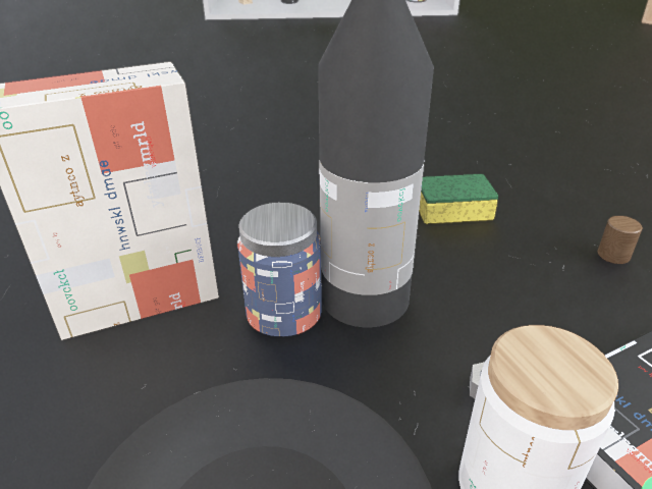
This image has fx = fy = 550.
Guess how far the jar @ [280, 268] is from the lens.
I'd estimate 459 mm.
Range to the box @ [107, 194]?
453 mm, roughly.
What depth does the camera see the cylinder @ [619, 239] at?
Its depth is about 582 mm.
Could you estimate how far point [309, 166] is from the camera?
Its depth is about 789 mm.
How far off is point [101, 287] from whoever took this picture?
Roughly 497 mm.
Say which is more distant from the camera: point [592, 194] or point [547, 74].
point [547, 74]
Camera-to-point [297, 107] range?
Depth: 972 mm.
Can you measure the box @ [107, 194] to the cylinder @ [619, 239]?
Roughly 506 mm.
